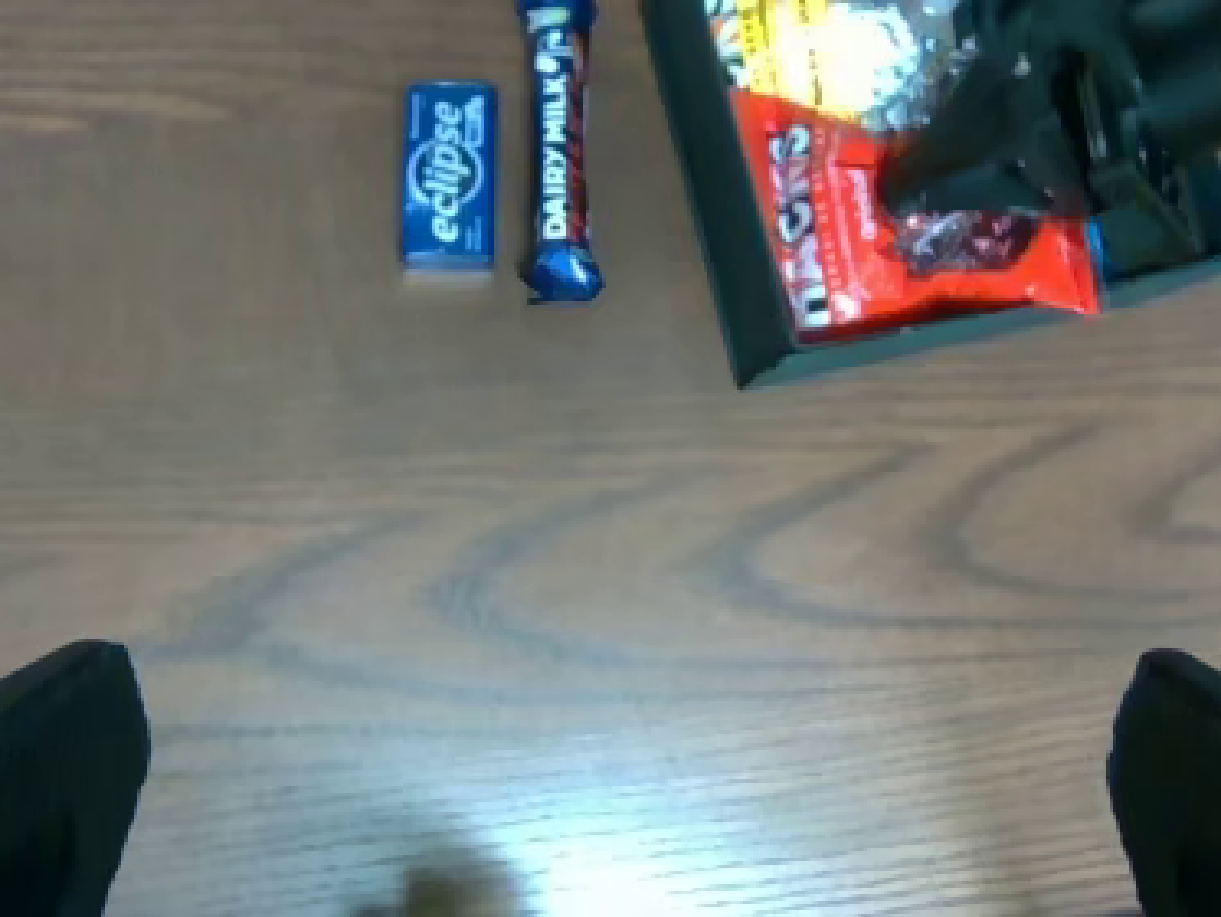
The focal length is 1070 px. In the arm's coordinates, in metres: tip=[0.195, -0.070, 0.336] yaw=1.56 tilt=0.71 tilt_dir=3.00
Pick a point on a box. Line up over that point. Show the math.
Box: pixel (718, 198)
Where the gripper would land: (515, 620)
Error right in the image ~ 0.077 m
Error up in the image ~ 0.170 m
Image right, in the arm's axes = (cos(yaw), sin(yaw)) = (cos(1.56), sin(1.56)) = (0.011, 1.000)
Image up, in the arm's axes = (-sin(yaw), cos(yaw)) = (-1.000, 0.011)
Move = error right * image right + error up * image up = 0.077 * (0.011, 1.000) + 0.170 * (-1.000, 0.011) = (-0.169, 0.079) m
New position = tip + move = (0.195, -0.070) + (-0.169, 0.079) = (0.026, 0.009) m
Length of the move = sqrt((-0.169)**2 + 0.079**2) = 0.187 m
Lined up already (within 0.02 m)? 0.187 >= 0.02, so no
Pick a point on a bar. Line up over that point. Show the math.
Bar: pixel (558, 139)
Where the gripper would land: (515, 620)
Error right in the image ~ 0.011 m
Error up in the image ~ 0.196 m
Image right, in the arm's axes = (cos(yaw), sin(yaw)) = (cos(1.56), sin(1.56)) = (0.011, 1.000)
Image up, in the arm's axes = (-sin(yaw), cos(yaw)) = (-1.000, 0.011)
Move = error right * image right + error up * image up = 0.011 * (0.011, 1.000) + 0.196 * (-1.000, 0.011) = (-0.196, 0.013) m
New position = tip + move = (0.195, -0.070) + (-0.196, 0.013) = (-0.001, -0.057) m
Length of the move = sqrt((-0.196)**2 + 0.013**2) = 0.196 m
Lined up already (within 0.02 m)? 0.196 >= 0.02, so no
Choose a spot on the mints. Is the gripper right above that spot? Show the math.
Mints: pixel (446, 178)
Where the gripper would land: (515, 620)
Error right in the image ~ -0.035 m
Error up in the image ~ 0.179 m
Image right, in the arm's axes = (cos(yaw), sin(yaw)) = (cos(1.56), sin(1.56)) = (0.011, 1.000)
Image up, in the arm's axes = (-sin(yaw), cos(yaw)) = (-1.000, 0.011)
Move = error right * image right + error up * image up = -0.035 * (0.011, 1.000) + 0.179 * (-1.000, 0.011) = (-0.179, -0.033) m
New position = tip + move = (0.195, -0.070) + (-0.179, -0.033) = (0.016, -0.103) m
Length of the move = sqrt((-0.179)**2 + (-0.033)**2) = 0.182 m
Lined up (within 0.02 m)? 0.182 >= 0.02, so no
